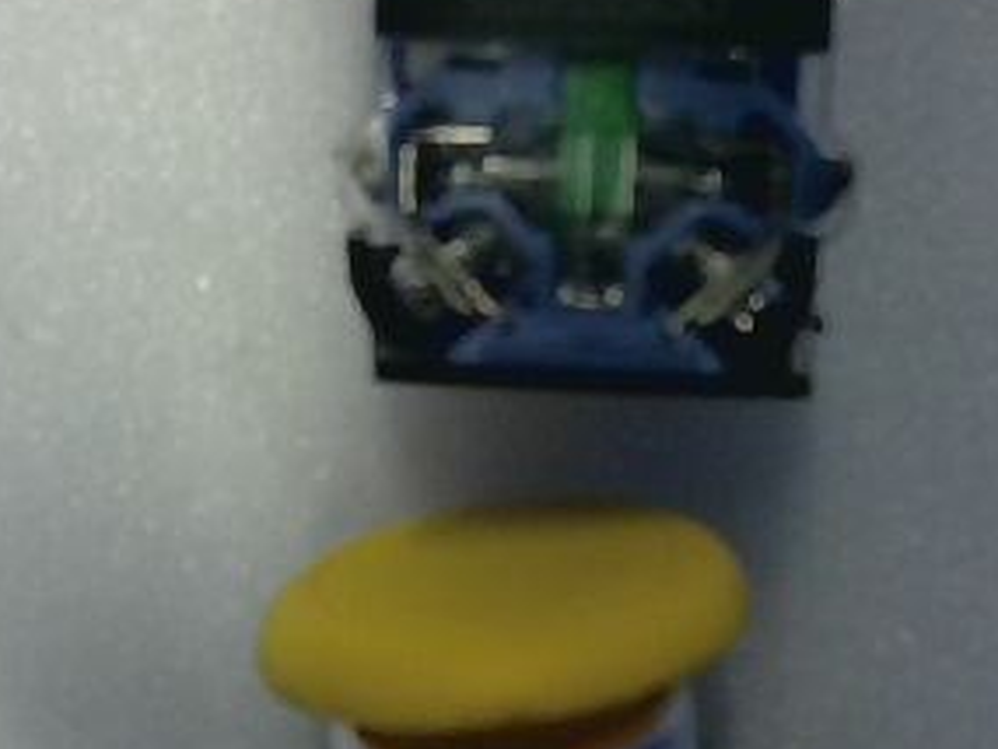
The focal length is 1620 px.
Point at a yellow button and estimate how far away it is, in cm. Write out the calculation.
Location: (491, 617)
Edge pixels: (262, 647), (744, 587)
Apparent size = √((744 − 262)² + (647 − 587)²) = 486 px
Physical size ≈ 3.9 cm
Depth = focal length × physical size / apparent size = 1620 × 3.9 / 486 = 13.0 cm
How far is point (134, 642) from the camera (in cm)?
15.4
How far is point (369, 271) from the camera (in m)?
0.123
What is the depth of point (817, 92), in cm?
11.9
